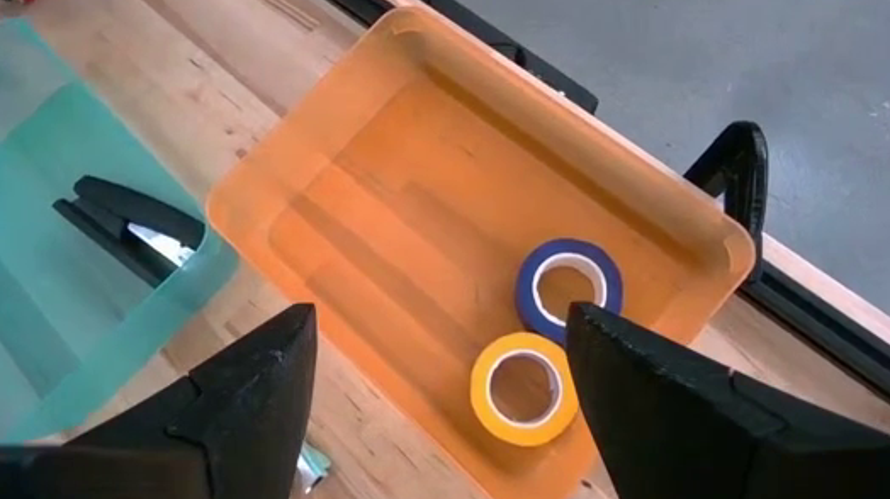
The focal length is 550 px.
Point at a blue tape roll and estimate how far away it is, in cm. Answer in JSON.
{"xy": [569, 284], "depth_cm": 34.7}
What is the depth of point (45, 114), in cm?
45.2
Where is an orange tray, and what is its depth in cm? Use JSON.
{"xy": [355, 197], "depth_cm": 38.7}
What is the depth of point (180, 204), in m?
0.409
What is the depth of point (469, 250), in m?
0.364
